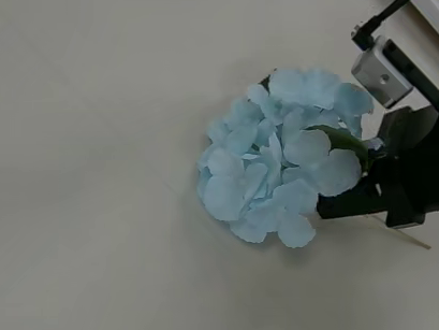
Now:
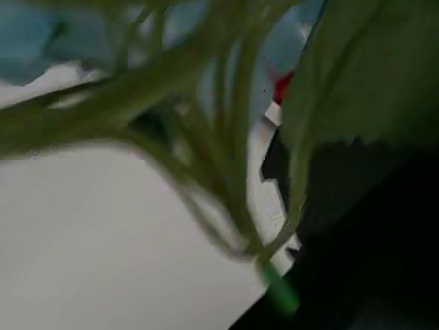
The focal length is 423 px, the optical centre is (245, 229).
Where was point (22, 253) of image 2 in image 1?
[176, 79]
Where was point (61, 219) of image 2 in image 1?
[209, 57]
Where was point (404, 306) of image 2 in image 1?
on the gripper
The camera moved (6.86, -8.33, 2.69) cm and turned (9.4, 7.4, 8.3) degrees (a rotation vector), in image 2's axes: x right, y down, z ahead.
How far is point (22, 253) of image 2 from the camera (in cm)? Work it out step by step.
Same point in image 1: (176, 79)
Lens distortion: small
Without the rotation = (176, 79) rotated by (-9.4, -7.4, -8.3) degrees = (107, 165)
Disparity in y = 165 - 253 = -88 px
Pixels from centre = 165 - 229 = -64 px
Depth = (focal length * move down - pixels from centre * move ahead) / disparity = (423 * (-8.33) - (-64) * 2.69) / (-88) = (-3523.59 - (-172.16)) / (-88) = -3351.43 / (-88) = 38.1 cm
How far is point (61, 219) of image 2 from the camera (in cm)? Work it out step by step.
Same point in image 1: (209, 57)
Lens distortion: small
Without the rotation = (209, 57) rotated by (-9.4, -7.4, -8.3) degrees = (137, 141)
Disparity in y = 141 - 219 = -78 px
Pixels from centre = 141 - 229 = -88 px
Depth = (focal length * move down - pixels from centre * move ahead) / disparity = (423 * (-8.33) - (-88) * 2.69) / (-78) = (-3523.59 - (-236.72)) / (-78) = -3286.87 / (-78) = 42.1 cm
